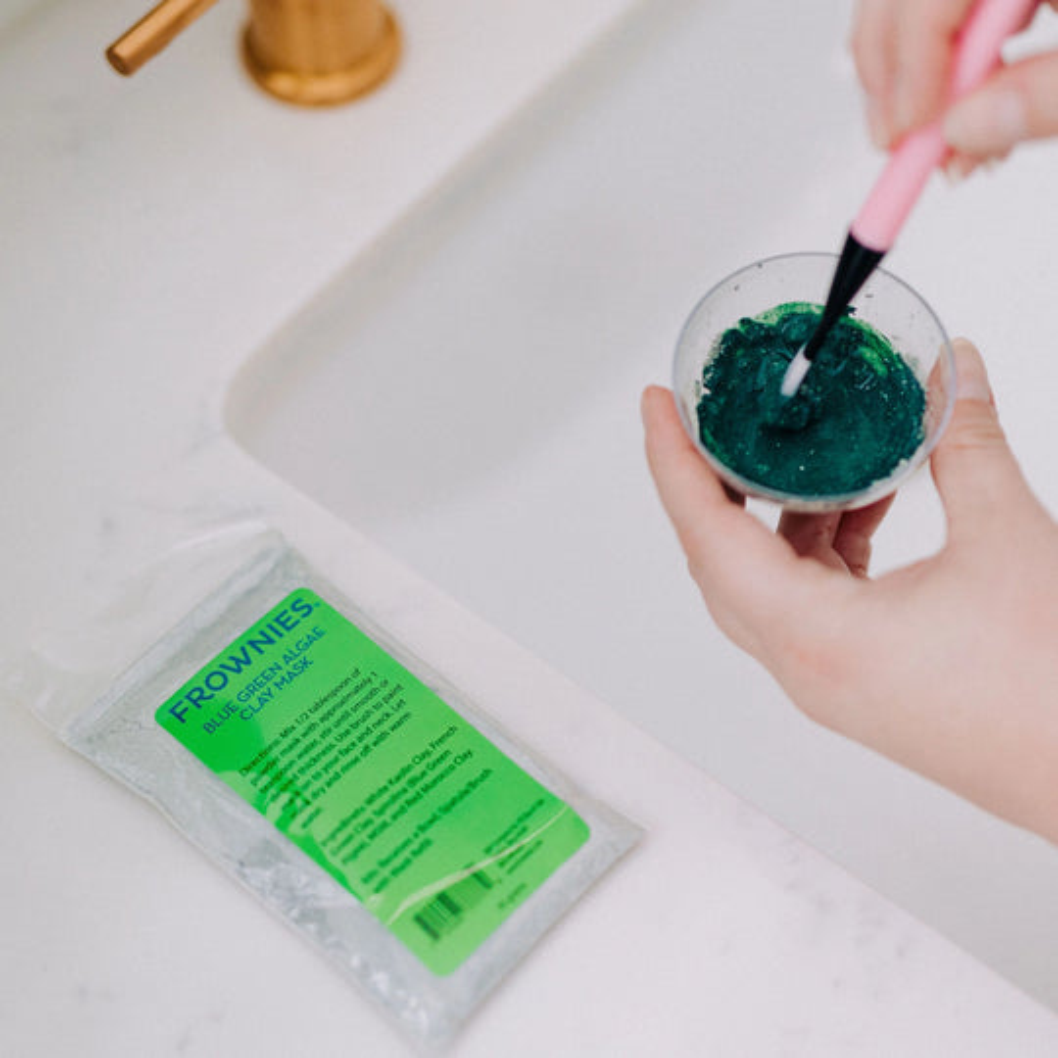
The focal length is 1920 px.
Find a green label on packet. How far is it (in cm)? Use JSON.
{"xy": [375, 776], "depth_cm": 45.3}
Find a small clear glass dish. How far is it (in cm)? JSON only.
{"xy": [814, 288], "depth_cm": 48.7}
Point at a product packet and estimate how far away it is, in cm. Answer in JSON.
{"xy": [353, 792], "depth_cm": 45.0}
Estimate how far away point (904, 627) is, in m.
0.425
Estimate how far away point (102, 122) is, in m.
0.557
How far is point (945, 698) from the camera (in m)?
0.421
